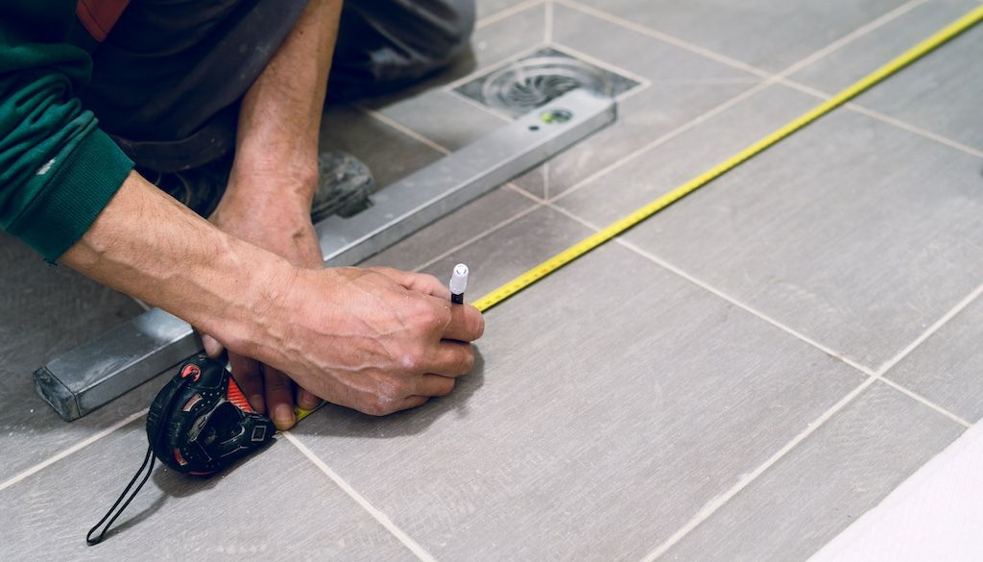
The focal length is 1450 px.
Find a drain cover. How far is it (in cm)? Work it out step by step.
Pixel: (540, 82)
Opposite edges: (456, 89), (635, 82)
Apparent span = √((635 − 456)² + (89 − 82)²) = 179 px
True span ≈ 20.2 cm
Distance = focal length × true span / apparent span = 1450 × 20.2 / 179 = 163.6 cm
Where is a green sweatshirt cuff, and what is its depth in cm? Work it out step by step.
Pixel: (73, 196)
Opposite edges: (32, 246), (115, 143)
Apparent span = √((115 − 32)² + (246 − 143)²) = 132 px
True span ≈ 9.8 cm
Distance = focal length × true span / apparent span = 1450 × 9.8 / 132 = 107.7 cm
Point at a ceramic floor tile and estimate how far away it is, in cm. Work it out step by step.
Pixel: (685, 157)
Opposite edges: (575, 213), (809, 95)
Apparent span = √((809 − 575)² + (213 − 95)²) = 262 px
True span ≈ 26.5 cm
Distance = focal length × true span / apparent span = 1450 × 26.5 / 262 = 146.7 cm
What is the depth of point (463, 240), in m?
1.366
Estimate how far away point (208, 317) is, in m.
1.126
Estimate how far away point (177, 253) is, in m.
1.108
